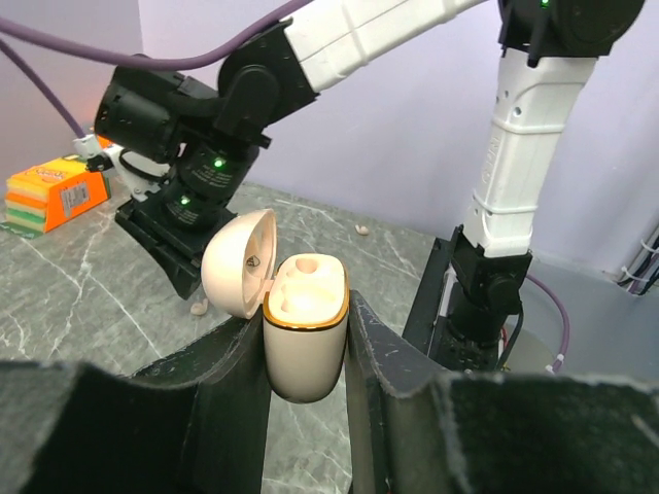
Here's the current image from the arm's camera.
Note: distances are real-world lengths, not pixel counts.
From the spot at (474,212) to the spot at (542,242) it is 0.38 m.
From where the picture was taken, the spot at (303,238) is about 0.68 m away.
Looking through the camera, the spot at (542,242) is about 0.73 m away.
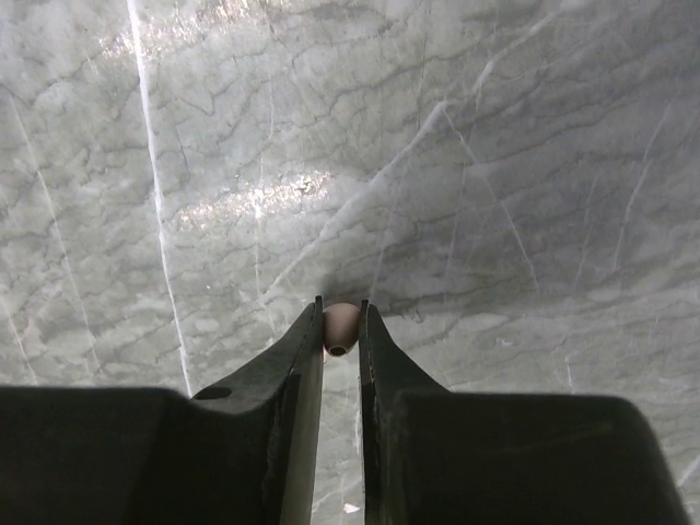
From the spot at (385,286) to the spot at (83,361) it is 0.14 m.
From where the picture was taken, the spot at (560,47) is about 0.10 m away.
Looking through the camera, the spot at (259,315) is about 0.16 m away.
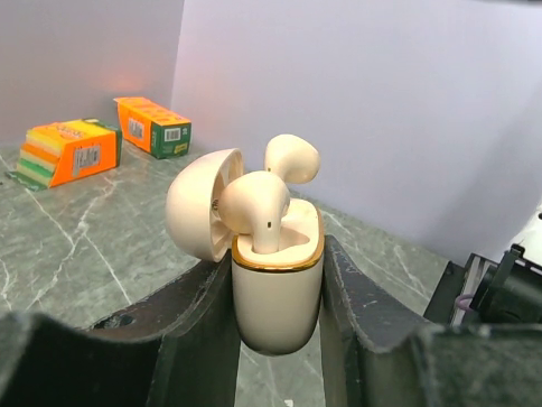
From the spot at (78,111) to the spot at (218,102) it is 0.27 m.
From where the picture was taken, the spot at (78,111) is about 0.85 m away.
Looking through the camera, the spot at (535,172) is about 0.66 m away.
